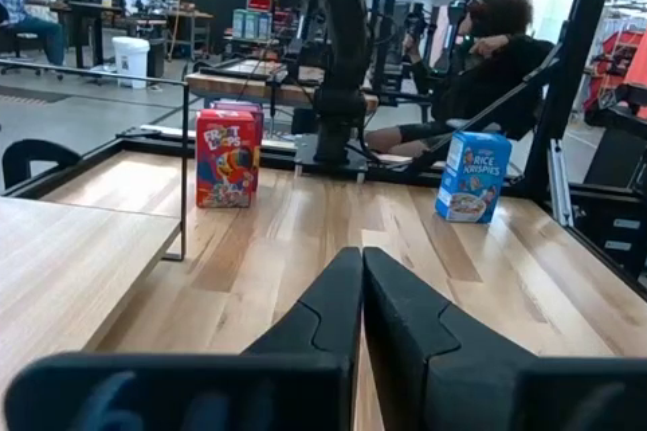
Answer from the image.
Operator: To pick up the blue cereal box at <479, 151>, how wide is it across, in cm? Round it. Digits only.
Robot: 8
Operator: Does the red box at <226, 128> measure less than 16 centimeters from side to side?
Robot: Yep
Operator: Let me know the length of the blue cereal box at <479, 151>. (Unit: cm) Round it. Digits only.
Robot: 13
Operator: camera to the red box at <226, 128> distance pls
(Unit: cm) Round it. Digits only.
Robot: 55
